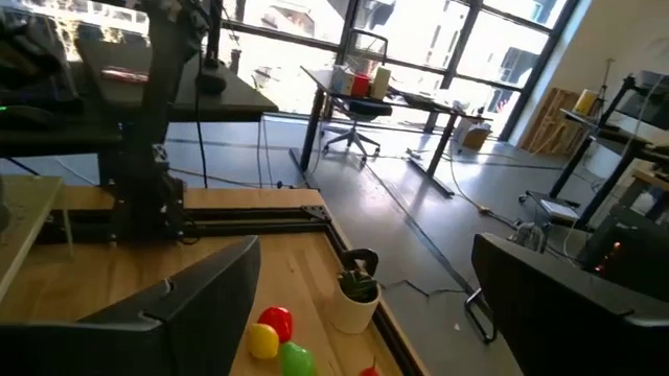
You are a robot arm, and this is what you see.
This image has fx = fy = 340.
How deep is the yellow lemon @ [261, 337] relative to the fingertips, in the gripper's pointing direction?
27.8 cm or so.
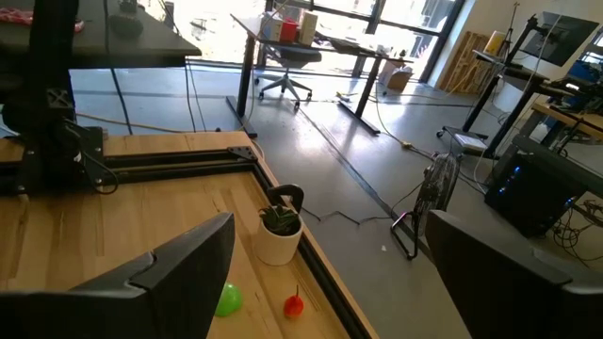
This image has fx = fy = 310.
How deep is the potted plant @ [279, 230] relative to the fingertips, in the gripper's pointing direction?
34.6 cm or so.
